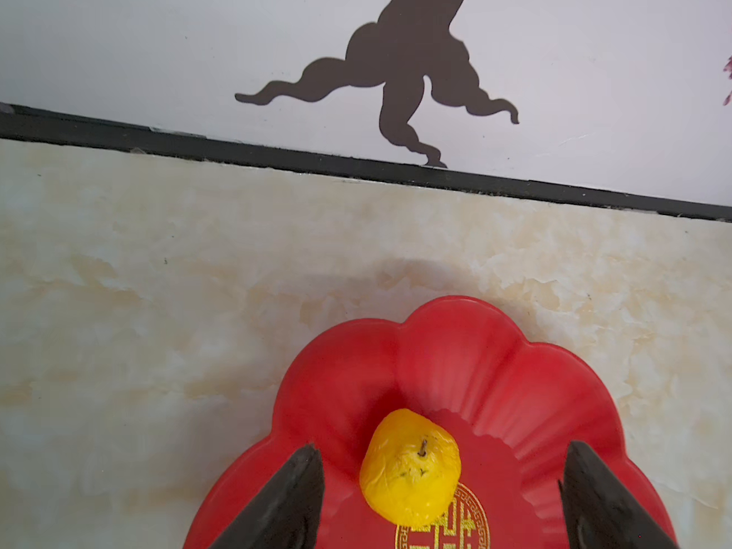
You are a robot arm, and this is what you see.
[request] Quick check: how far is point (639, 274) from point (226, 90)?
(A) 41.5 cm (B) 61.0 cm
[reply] A
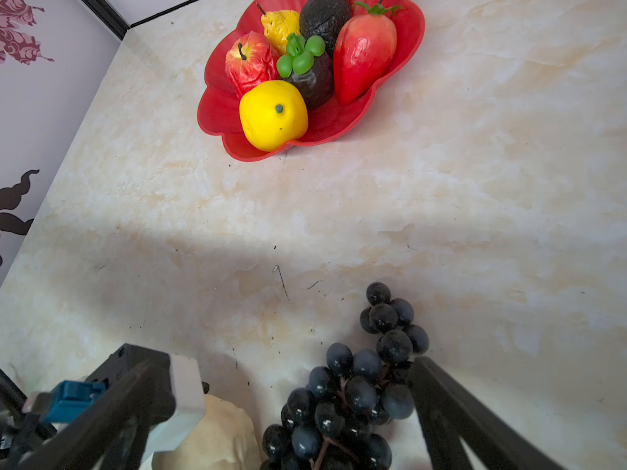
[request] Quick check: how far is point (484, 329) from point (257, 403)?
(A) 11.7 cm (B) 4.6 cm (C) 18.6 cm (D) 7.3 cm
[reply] C
